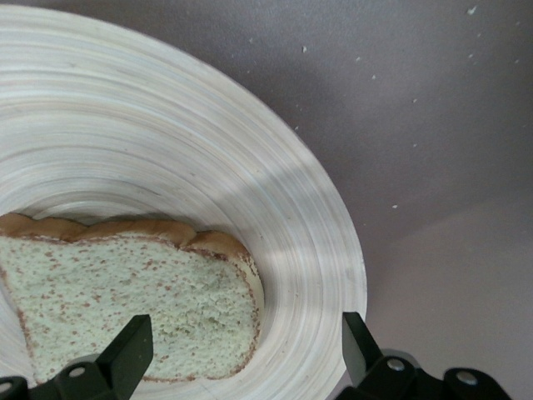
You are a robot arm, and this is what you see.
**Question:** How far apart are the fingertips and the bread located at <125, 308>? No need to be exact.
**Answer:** 3in

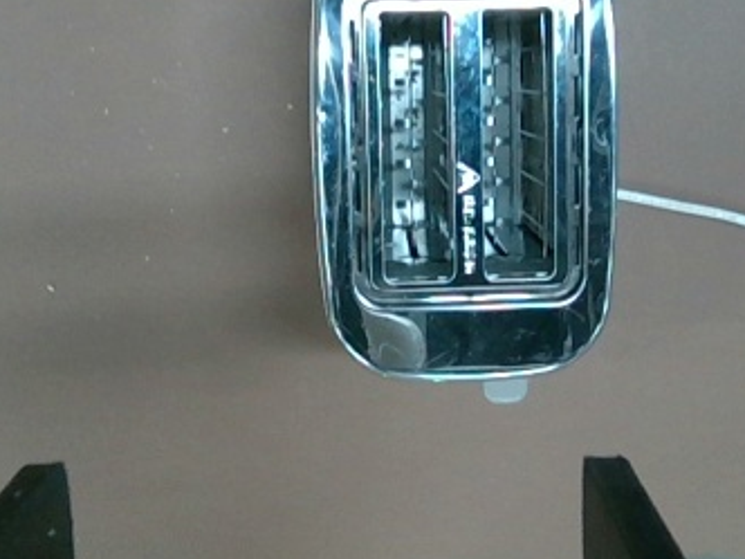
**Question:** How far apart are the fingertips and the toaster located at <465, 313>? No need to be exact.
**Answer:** 12in

